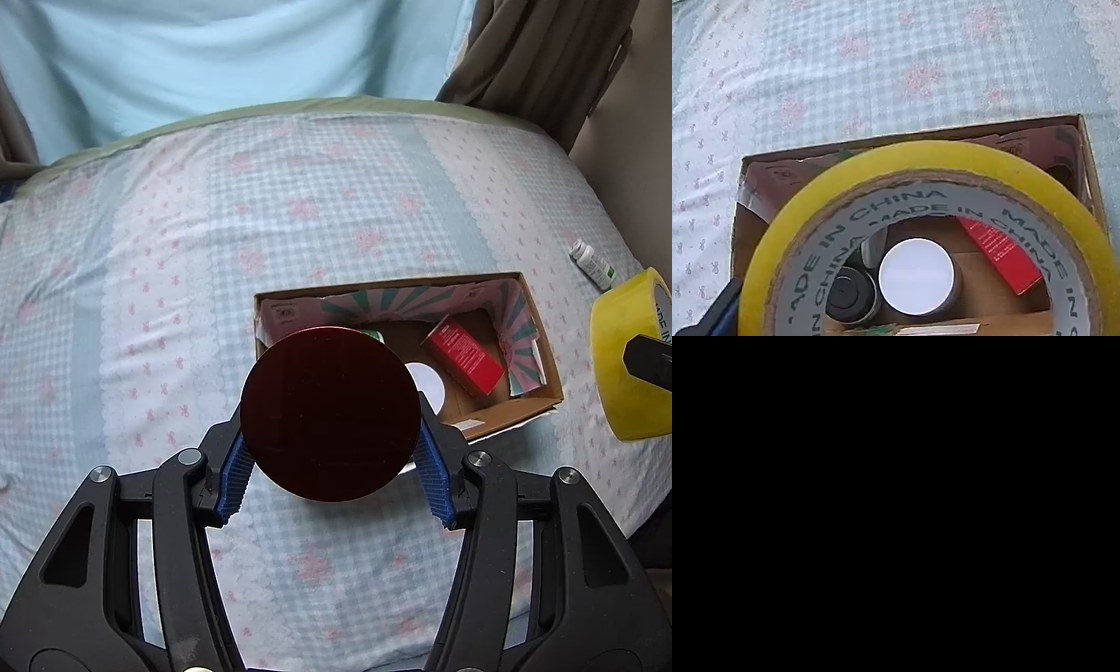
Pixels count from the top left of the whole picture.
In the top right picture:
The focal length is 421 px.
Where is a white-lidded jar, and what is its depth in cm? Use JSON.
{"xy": [918, 276], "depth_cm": 36.0}
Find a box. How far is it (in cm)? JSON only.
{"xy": [1089, 165], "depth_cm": 29.9}
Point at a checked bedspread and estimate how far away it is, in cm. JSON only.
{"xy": [996, 8], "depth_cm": 48.8}
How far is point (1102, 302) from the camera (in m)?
0.091
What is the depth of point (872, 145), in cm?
35.8
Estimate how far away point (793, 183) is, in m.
0.427
